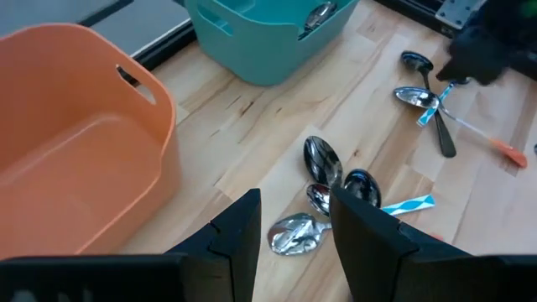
Prompt: With pixel columns counted from the left edge, is the centre column minus the orange handle at pixel column 517, row 156's column positive or negative?
Response: Negative

Prompt: Sliding the orange bin at pixel column 90, row 169 straight sideways out of the frame, which way is the longer trip, left or right?
Response: Right

Prompt: After spinning the image a full circle, would the orange bin at pixel column 90, row 169 lie right or left of centre?
Response: Left

Prompt: If the goal is to get the orange handle at pixel column 517, row 156 nearer the photo's vertical midline, should I tap its right or left side?
Response: Right

